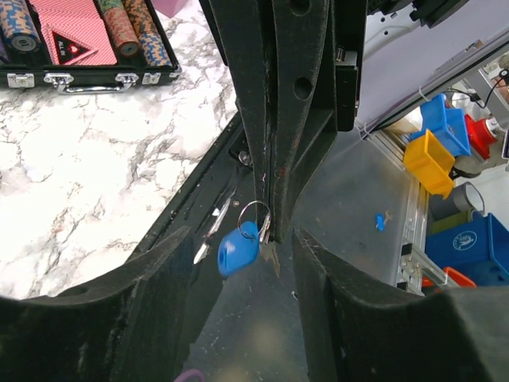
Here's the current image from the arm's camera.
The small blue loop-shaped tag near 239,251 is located 0.01 meters from the end effector's fingertips.
